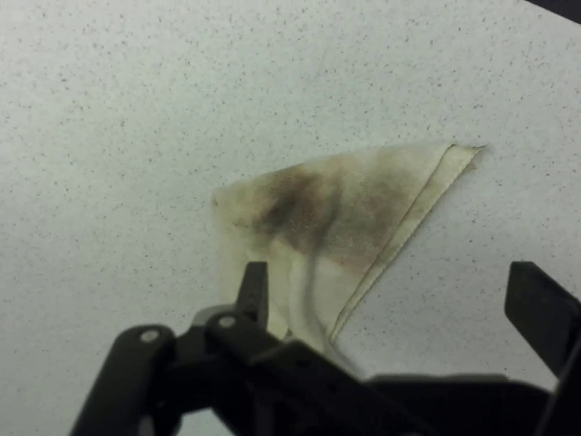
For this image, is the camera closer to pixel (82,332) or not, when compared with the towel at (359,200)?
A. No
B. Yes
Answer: A
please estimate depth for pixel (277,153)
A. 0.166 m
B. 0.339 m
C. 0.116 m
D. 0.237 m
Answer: B
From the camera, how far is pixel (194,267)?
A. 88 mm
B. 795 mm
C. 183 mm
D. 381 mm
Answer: D
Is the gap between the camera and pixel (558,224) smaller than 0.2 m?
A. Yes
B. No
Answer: B
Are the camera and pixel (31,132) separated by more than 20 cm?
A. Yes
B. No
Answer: A
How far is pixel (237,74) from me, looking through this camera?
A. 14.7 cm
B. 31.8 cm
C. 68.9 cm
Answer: B
